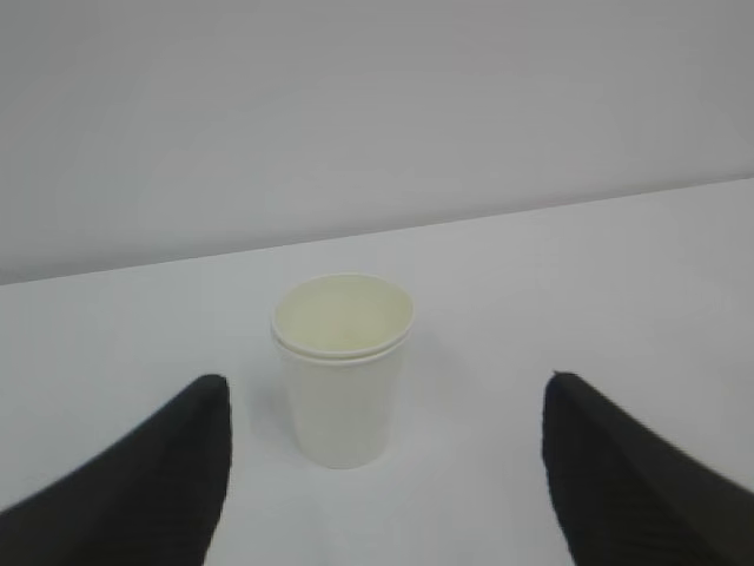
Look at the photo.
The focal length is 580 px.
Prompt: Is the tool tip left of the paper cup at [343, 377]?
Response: no

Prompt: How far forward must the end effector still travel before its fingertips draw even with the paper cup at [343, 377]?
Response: 5.2 in

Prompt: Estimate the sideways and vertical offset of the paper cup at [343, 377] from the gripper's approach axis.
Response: left 0.7 in and down 2.9 in

